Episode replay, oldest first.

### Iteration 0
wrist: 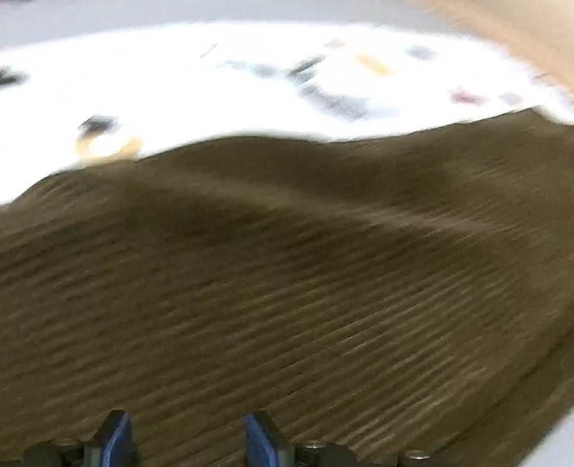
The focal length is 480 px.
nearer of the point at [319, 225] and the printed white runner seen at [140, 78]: point at [319, 225]
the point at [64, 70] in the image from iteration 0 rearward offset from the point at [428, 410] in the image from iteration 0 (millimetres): 265

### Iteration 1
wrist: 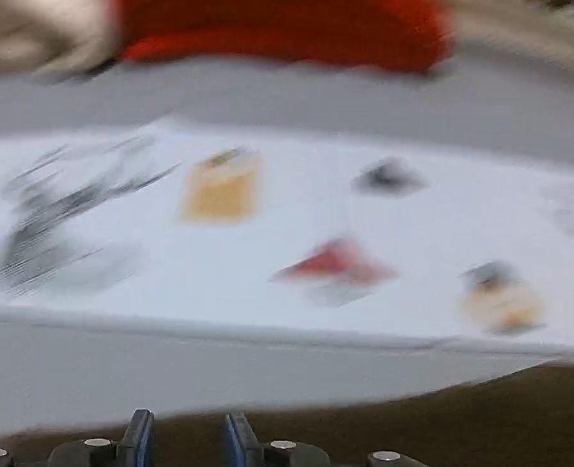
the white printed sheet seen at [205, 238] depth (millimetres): 380
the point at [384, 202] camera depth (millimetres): 450

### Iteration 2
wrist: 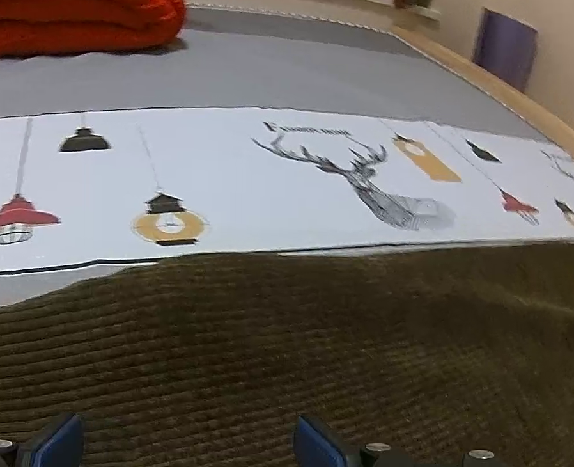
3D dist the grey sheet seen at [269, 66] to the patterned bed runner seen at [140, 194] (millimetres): 549
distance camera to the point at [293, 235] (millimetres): 430
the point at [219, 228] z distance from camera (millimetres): 414
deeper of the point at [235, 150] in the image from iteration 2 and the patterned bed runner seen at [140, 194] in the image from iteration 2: point at [235, 150] in the image from iteration 2
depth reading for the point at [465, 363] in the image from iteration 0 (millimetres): 211
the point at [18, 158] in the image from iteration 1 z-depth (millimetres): 487
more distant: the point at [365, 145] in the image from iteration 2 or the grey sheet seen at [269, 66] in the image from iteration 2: grey sheet seen at [269, 66] in the image from iteration 2
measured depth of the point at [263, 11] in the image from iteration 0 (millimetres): 743
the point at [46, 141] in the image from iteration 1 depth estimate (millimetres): 526
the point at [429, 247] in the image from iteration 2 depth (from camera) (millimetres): 473
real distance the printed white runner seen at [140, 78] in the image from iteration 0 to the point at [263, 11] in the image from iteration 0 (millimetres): 372
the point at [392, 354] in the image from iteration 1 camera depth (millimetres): 297
